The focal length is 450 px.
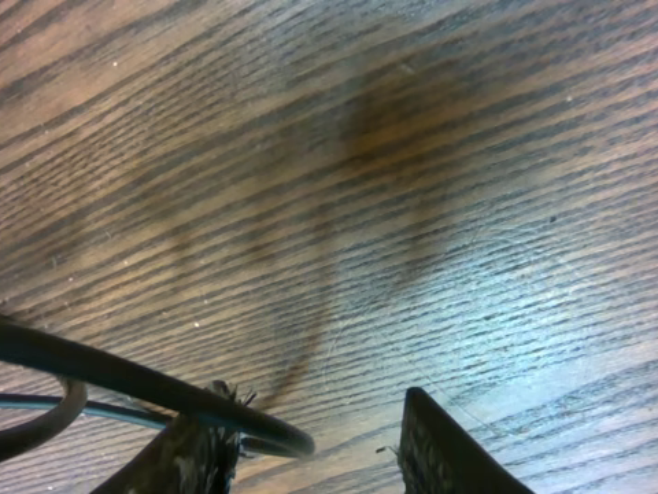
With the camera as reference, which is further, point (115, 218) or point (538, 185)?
point (115, 218)

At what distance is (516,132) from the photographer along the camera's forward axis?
9.7cm

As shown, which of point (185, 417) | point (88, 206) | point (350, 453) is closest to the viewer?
point (185, 417)

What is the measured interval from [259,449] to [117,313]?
63 millimetres

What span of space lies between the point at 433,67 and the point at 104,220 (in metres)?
0.094

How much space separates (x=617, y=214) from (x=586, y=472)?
81 millimetres

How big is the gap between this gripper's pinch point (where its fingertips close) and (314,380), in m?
0.038

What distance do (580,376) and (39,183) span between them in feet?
0.511

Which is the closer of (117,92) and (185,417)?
(185,417)

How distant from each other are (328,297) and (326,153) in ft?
0.127

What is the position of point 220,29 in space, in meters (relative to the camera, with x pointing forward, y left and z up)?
(0.098, 0.024, 0.048)

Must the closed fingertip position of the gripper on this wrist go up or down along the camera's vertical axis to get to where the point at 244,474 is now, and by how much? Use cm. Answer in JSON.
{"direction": "down", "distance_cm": 4.4}

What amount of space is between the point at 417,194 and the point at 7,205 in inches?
4.48

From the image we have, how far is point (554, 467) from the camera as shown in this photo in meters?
0.132

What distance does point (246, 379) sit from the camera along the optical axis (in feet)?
0.448

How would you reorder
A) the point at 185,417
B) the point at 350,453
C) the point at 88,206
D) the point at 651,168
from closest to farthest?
1. the point at 185,417
2. the point at 651,168
3. the point at 88,206
4. the point at 350,453

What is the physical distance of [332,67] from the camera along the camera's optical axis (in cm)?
9.8

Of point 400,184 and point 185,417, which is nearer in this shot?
point 185,417

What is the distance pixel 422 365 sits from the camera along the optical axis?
125mm

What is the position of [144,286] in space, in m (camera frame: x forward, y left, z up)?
(0.128, 0.053, -0.011)

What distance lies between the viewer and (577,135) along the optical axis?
9.5 cm

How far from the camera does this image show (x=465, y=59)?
0.305ft

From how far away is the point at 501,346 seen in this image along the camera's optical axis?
0.389 feet

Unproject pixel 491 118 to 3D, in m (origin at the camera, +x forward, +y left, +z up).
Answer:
(0.097, -0.035, 0.028)

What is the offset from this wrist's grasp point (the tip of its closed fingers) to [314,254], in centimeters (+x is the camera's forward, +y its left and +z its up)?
(2.1, 0.3, 3.2)

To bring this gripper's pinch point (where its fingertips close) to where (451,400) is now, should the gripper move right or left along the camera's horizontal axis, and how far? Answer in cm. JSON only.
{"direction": "right", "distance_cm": 3.6}

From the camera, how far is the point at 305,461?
0.146 meters
